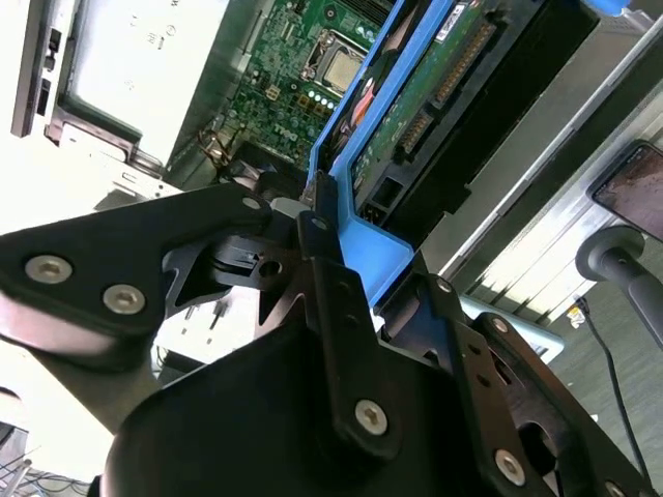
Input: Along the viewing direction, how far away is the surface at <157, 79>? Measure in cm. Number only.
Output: 27.6
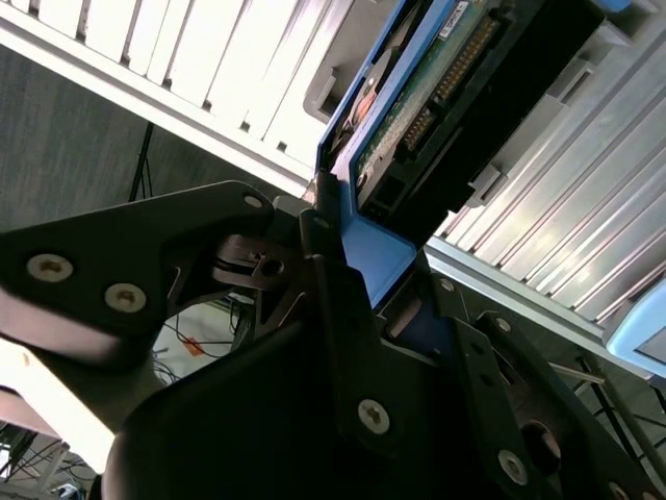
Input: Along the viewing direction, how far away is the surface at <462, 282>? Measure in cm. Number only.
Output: 48.8
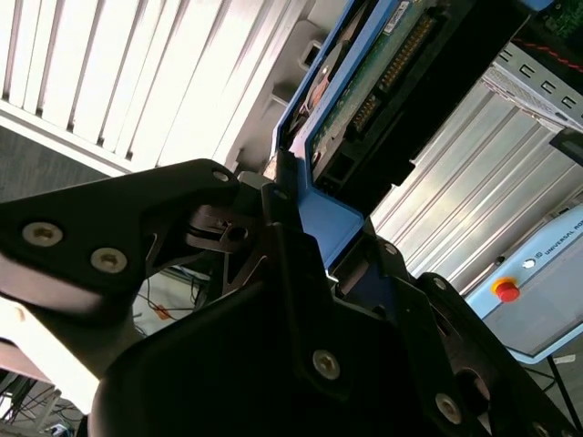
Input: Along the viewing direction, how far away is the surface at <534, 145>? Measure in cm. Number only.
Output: 46.1
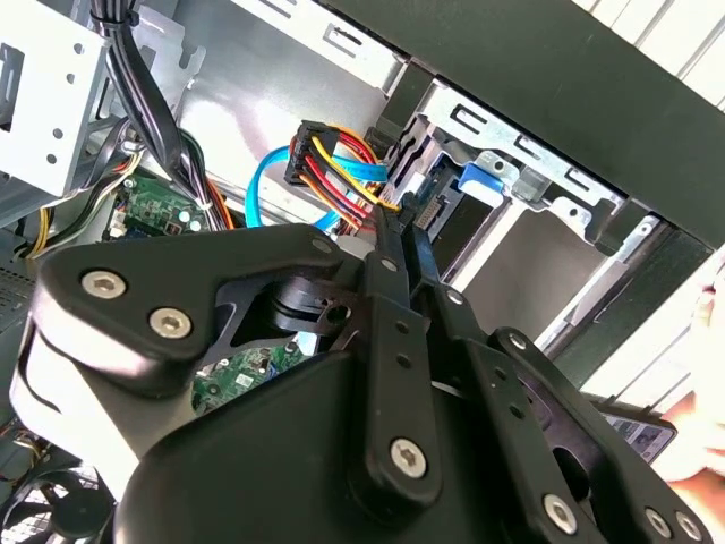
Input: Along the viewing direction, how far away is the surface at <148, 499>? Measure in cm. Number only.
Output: 5.2
